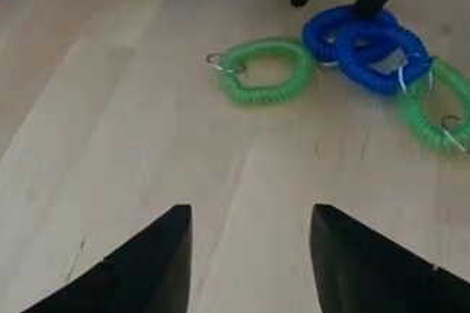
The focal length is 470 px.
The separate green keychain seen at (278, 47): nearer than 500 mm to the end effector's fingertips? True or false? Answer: True.
